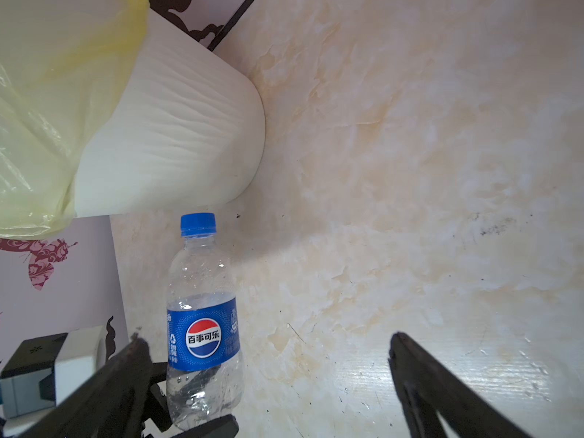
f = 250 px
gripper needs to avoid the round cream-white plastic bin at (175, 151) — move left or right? Right.
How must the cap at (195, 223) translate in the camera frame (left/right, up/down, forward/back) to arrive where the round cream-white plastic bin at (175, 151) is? Left by 3.9 centimeters, up by 6.9 centimeters and forward by 5.8 centimeters.
